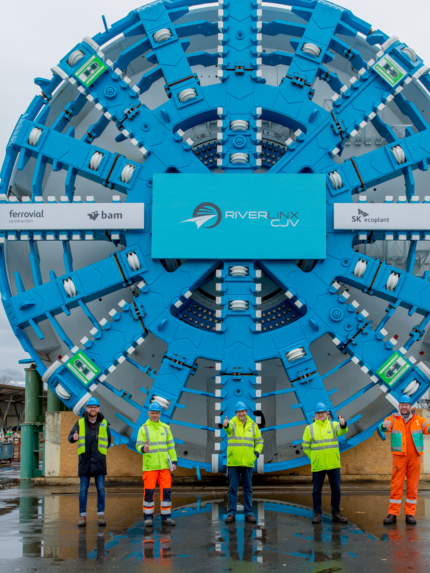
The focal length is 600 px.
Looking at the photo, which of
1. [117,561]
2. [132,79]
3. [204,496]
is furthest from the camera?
[132,79]

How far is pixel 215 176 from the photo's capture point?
1096 cm

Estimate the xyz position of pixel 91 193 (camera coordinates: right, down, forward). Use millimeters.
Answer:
(-2476, -1855, 12157)

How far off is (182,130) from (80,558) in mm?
8131

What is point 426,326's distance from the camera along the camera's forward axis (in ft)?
35.4

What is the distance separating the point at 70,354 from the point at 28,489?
2.81 meters

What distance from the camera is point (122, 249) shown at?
39.0 ft

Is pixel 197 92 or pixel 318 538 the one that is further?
pixel 197 92

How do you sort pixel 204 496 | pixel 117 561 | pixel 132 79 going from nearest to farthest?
pixel 117 561 < pixel 204 496 < pixel 132 79

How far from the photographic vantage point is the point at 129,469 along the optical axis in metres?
11.6

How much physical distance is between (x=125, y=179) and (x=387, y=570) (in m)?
8.08

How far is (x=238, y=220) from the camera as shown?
1090 centimetres

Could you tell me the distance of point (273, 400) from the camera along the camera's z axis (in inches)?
463

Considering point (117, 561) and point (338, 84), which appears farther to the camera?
point (338, 84)

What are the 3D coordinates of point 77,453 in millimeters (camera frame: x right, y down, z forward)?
(-2519, 3064, 11050)

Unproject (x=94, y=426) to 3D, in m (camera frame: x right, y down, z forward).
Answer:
(-1.63, 1.90, 8.18)

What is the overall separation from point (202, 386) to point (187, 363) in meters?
1.17

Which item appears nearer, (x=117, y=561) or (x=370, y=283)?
(x=117, y=561)

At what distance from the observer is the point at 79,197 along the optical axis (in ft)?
36.4

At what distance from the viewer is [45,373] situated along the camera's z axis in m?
10.9

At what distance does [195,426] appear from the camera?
10460 mm

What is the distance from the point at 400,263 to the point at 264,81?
14.5 ft

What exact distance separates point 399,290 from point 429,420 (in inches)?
107
